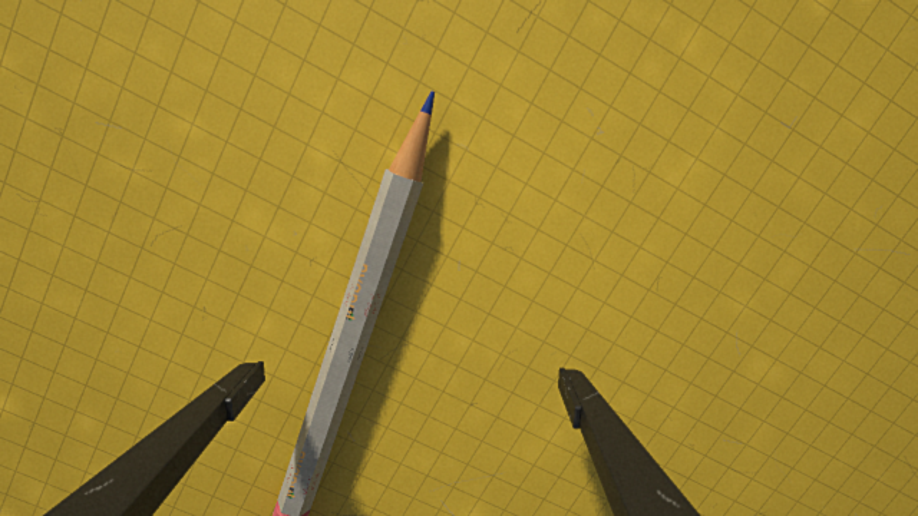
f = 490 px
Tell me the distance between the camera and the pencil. Its depth is about 113 mm.
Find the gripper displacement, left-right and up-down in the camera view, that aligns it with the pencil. Roughly 13 mm left and 11 mm up.
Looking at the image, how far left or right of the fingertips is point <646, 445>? My estimate is 61 mm right.
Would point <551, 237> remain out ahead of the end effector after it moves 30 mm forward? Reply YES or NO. NO
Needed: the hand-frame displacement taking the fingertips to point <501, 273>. 21 mm right, 19 mm up and 15 mm forward, relative to the hand.
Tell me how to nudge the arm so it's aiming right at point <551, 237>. That's 33 mm right and 28 mm up.
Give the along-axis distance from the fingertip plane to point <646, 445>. 15 mm or so.
